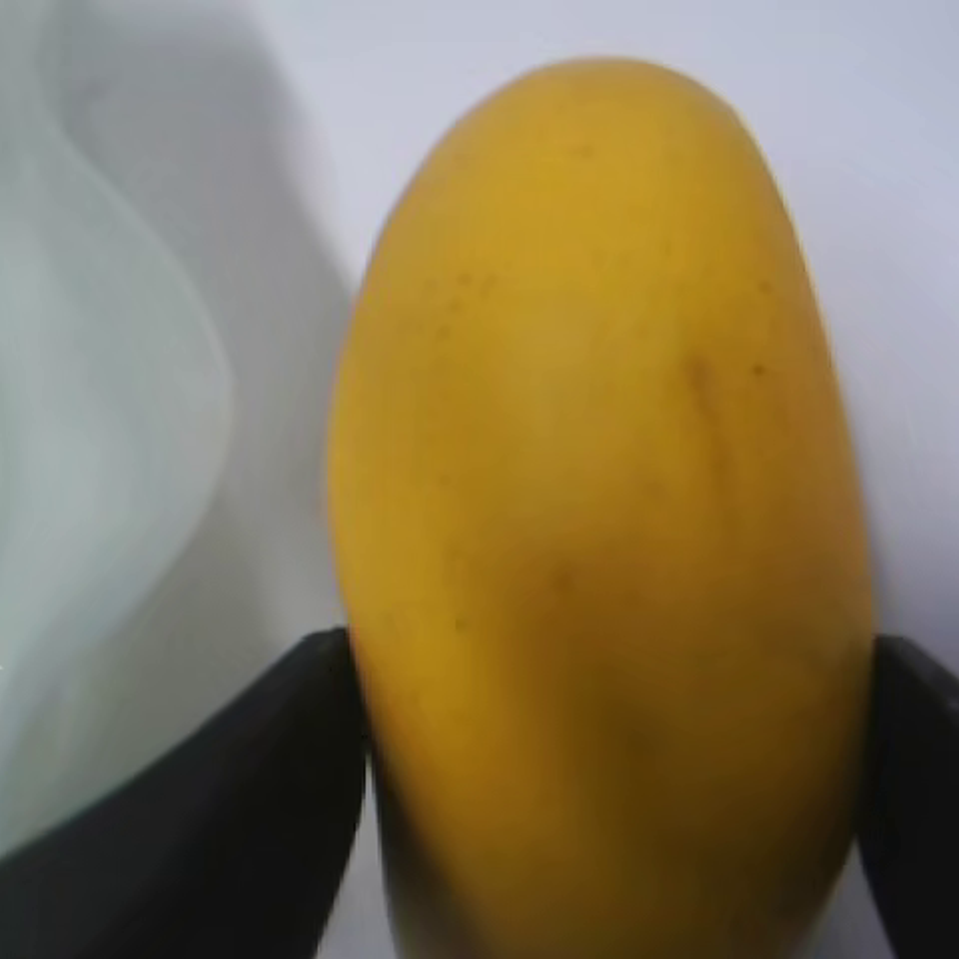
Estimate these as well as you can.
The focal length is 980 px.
Could you estimate how far the pale green wavy-rimmed plate near column 64, row 440 is from the camera? In m, please.
Answer: ~0.168 meters.
left/right + up/down from the gripper axis to the smooth yellow-orange mango near column 600, row 522
In m, please.
Answer: Left 0.001 meters, then up 0.037 meters.
Tell me whether the hand should shift up or down, as the wrist camera sees it, to point at the pale green wavy-rimmed plate near column 64, row 440.
Answer: Up.
